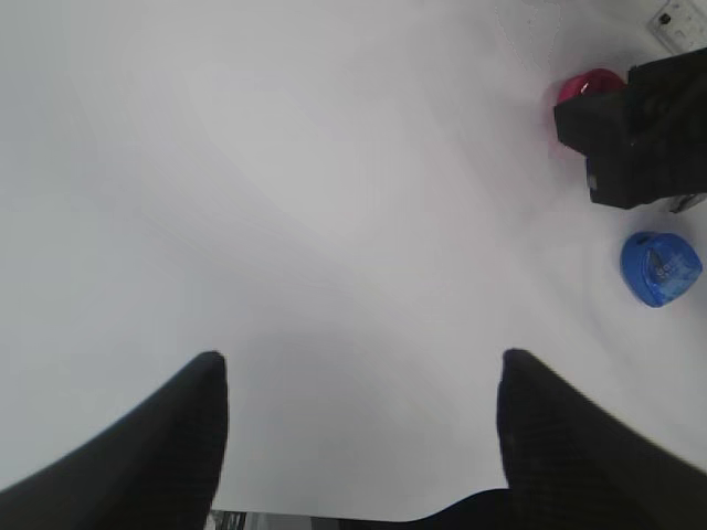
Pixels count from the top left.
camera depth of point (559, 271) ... 0.31 metres
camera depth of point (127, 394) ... 0.27 metres
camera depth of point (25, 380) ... 0.26 metres
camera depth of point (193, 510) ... 0.10 metres
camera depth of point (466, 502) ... 0.31 metres
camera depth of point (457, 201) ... 0.29 metres
